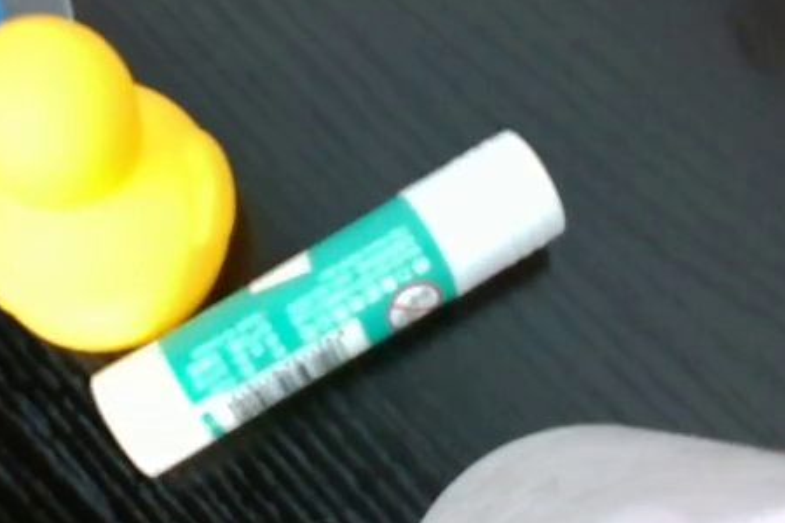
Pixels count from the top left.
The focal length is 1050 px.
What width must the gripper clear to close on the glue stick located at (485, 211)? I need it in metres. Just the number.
0.021

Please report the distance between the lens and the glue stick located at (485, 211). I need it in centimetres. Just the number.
19.2

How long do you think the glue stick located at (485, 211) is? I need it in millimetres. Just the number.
92

